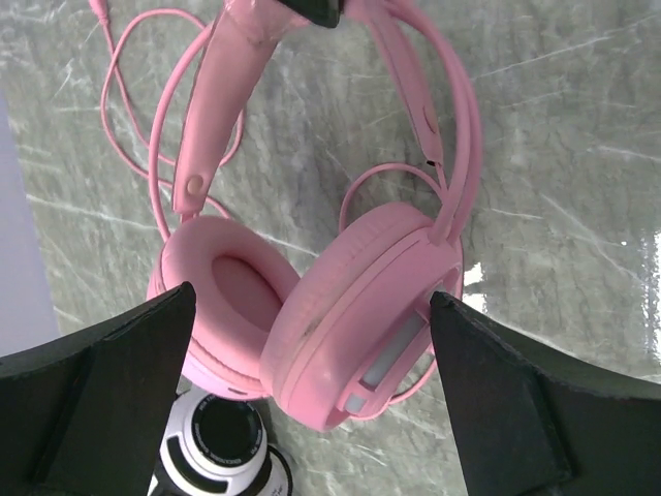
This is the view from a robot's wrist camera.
Q: Measure the gap from the fingertips to the pink headset.
A: 1.6cm.
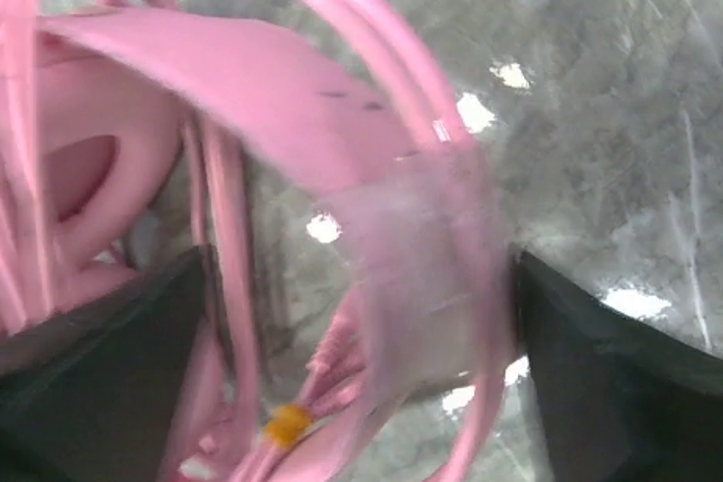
Q: Measure the gap from the fingertips to the pink headset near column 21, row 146.
A: 9.0cm.
